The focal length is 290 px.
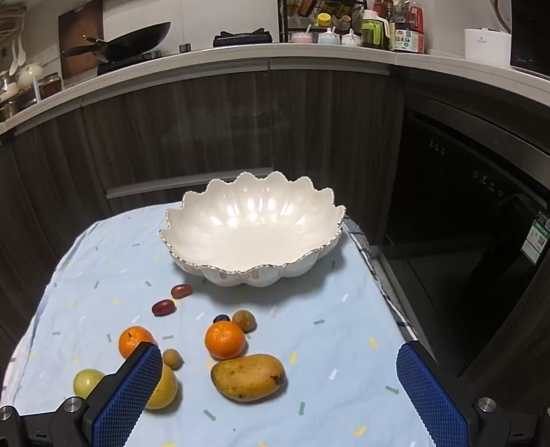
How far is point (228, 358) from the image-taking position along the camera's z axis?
0.945ft

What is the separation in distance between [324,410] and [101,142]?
0.930 meters

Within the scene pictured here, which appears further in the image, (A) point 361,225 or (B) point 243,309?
(A) point 361,225

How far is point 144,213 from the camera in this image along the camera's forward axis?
59.0 cm

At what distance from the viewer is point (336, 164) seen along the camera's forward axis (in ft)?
2.949

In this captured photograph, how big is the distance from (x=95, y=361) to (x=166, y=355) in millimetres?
113

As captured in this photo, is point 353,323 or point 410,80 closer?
point 353,323

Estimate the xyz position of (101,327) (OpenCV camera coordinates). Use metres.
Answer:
(-0.248, 0.139, 0.332)

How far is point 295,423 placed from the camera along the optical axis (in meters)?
0.227

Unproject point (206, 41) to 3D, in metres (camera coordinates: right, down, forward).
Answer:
(-0.312, -0.851, 1.102)

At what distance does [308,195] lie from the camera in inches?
20.30

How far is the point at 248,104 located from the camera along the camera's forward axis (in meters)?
0.776

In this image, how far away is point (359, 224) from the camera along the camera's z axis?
1.026 meters

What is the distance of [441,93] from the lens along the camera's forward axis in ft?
1.834

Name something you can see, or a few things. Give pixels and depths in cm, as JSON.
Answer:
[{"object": "mango", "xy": [248, 377], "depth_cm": 24.5}, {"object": "round orange", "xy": [225, 339], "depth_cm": 28.9}, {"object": "pale blue cloth", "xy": [321, 441], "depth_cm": 20.7}]

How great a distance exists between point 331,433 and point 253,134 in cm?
77.9

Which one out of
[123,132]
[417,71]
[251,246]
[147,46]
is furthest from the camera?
[147,46]

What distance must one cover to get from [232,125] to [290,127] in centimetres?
17.0
